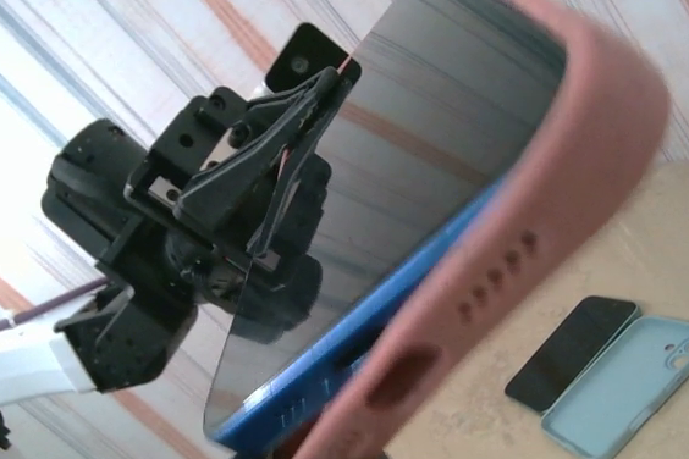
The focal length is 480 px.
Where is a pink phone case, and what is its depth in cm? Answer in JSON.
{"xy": [508, 248], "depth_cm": 5.2}
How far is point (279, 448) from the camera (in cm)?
8.2
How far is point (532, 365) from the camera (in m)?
0.51
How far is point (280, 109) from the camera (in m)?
0.20
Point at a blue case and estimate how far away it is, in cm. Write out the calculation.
Pixel: (655, 355)
Edges: (567, 448), (685, 321)
Apparent size = √((685 - 567)² + (448 - 321)²) = 173 px
Physical size ≈ 15.3 cm
Distance = focal length · physical size / apparent size = 480 · 15.3 / 173 = 42.5 cm
